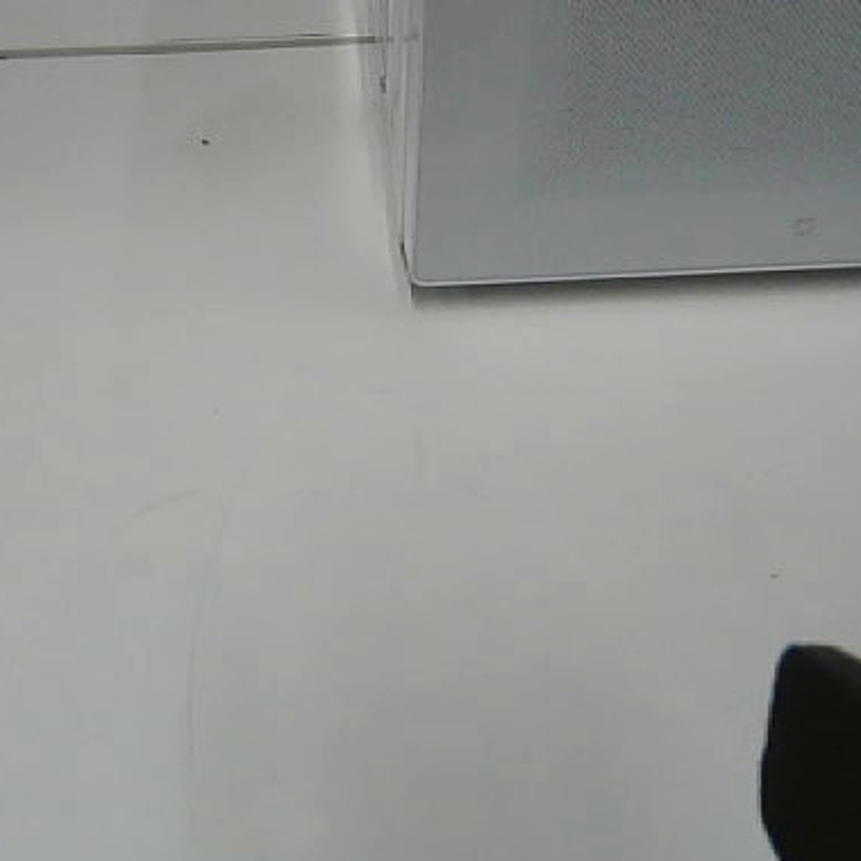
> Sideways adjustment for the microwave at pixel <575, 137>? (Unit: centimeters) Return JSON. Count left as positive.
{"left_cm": -10.9}
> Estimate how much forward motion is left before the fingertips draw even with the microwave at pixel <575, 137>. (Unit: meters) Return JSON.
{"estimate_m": 0.388}
